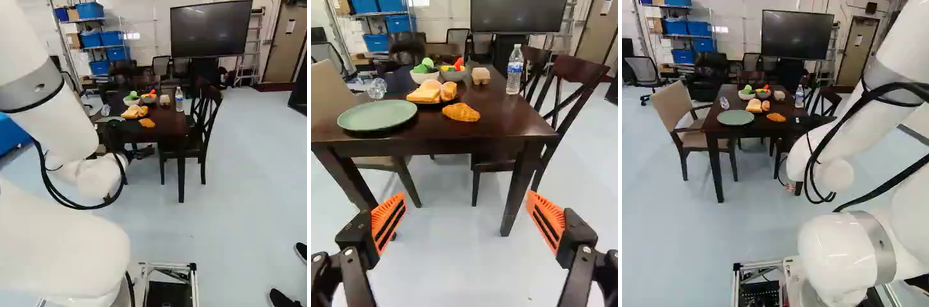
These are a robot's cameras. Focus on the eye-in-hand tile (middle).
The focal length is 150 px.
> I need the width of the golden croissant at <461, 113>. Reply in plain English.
The width across the golden croissant at <461, 113> works out to 2.6 inches.
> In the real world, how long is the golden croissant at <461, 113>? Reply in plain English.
Measured along its longest side, the golden croissant at <461, 113> is about 5.2 inches.
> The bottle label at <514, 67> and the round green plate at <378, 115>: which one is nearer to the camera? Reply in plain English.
Looking at the bottle label at <514, 67> and the round green plate at <378, 115>, what sits nearer the lens is the round green plate.
